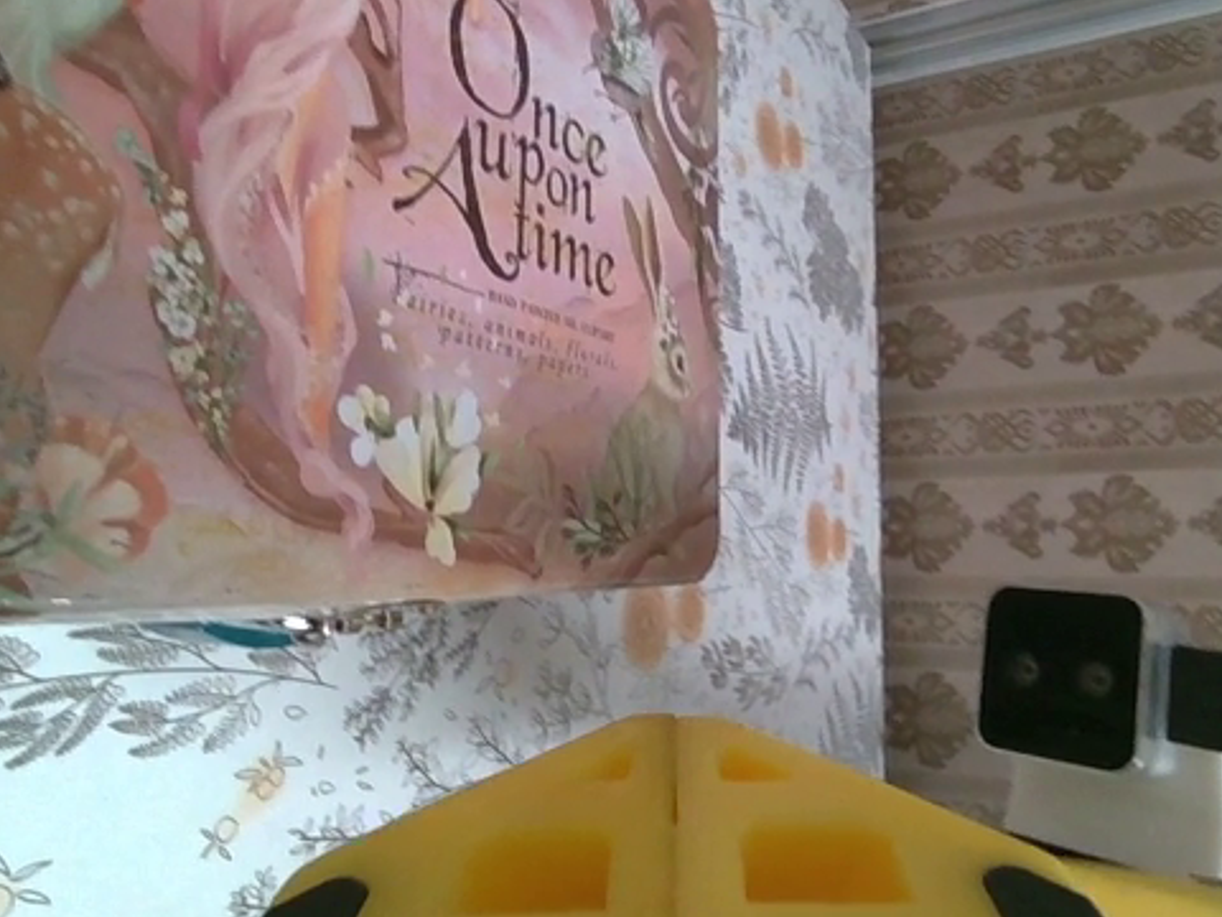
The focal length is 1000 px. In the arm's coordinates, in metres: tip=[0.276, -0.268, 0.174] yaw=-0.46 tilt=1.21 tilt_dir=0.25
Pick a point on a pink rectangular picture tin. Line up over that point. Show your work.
Pink rectangular picture tin: at (276, 187)
Where the gripper would land: left of the image
Offset right in the image ~ 0.011 m
Offset up in the image ~ 0.078 m
Image right, in the arm's axes = (cos(yaw), sin(yaw)) = (cos(-0.46), sin(-0.46)) = (0.896, -0.444)
Image up, in the arm's axes = (-sin(yaw), cos(yaw)) = (0.444, 0.896)
Move = offset right * image right + offset up * image up = 0.011 * (0.896, -0.444) + 0.078 * (0.444, 0.896) = (0.044, 0.065) m
Goal = tip + move = (0.276, -0.268) + (0.044, 0.065) = (0.320, -0.203) m
Length of the move = sqrt(0.044**2 + 0.065**2) = 0.078 m
Lined up before moving (within 0.02 m)? 0.078 >= 0.02, so no
